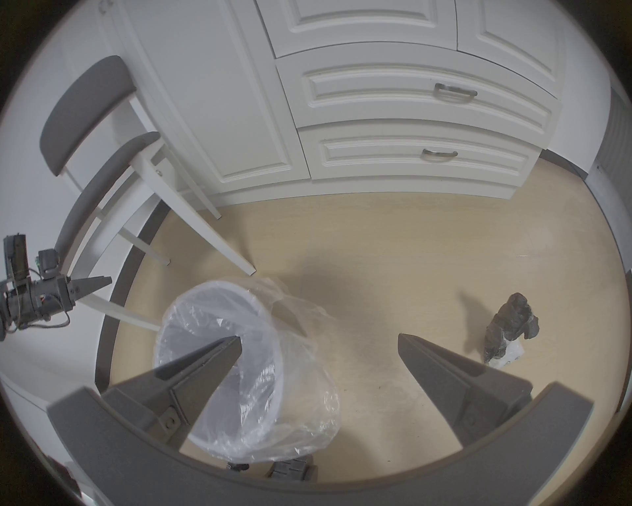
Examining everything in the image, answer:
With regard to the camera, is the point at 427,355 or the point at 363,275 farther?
the point at 363,275

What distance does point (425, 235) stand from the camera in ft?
1.474

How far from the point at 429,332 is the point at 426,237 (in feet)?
0.875

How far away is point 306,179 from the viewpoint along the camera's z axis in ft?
1.848

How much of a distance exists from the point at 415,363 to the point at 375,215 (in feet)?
1.659

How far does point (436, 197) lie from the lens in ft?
1.663

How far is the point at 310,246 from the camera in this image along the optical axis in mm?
517

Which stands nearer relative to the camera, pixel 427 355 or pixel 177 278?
pixel 427 355

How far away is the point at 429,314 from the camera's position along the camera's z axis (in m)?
0.347

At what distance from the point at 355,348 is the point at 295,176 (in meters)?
0.536

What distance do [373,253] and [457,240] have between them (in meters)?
0.266

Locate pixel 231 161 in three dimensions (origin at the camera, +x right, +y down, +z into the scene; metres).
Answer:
(-0.290, -0.314, 0.507)

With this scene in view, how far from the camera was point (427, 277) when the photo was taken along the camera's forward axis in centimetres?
39.1

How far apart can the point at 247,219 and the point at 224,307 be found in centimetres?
48.6

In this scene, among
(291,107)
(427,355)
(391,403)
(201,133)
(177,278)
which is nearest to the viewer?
(427,355)

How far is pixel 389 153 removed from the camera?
0.422 metres

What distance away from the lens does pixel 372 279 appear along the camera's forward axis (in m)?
0.425

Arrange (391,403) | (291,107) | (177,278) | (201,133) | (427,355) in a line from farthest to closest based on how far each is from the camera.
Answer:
(177,278) → (201,133) → (291,107) → (391,403) → (427,355)

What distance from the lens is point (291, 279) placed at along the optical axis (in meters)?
0.475

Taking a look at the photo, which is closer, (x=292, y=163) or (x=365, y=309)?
(x=365, y=309)

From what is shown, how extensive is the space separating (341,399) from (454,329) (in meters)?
0.302

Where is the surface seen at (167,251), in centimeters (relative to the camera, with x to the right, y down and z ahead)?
(-74.1, -1.0, 68.3)

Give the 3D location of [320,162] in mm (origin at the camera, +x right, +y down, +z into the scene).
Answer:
(15, -279, 487)
